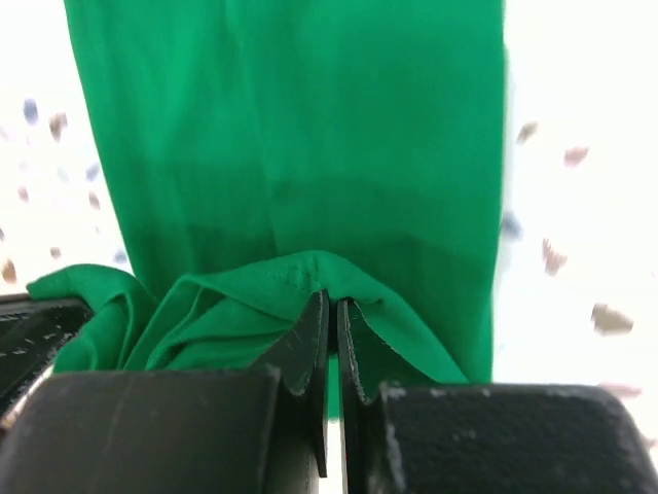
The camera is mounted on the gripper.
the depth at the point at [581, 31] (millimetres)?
145 millimetres.
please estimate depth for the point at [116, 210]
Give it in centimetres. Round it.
24 centimetres.
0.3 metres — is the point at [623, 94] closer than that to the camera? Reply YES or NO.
YES.
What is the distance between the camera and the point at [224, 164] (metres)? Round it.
0.20 metres.
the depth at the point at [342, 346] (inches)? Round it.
4 inches.
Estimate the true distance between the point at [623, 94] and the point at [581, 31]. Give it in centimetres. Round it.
3 centimetres.
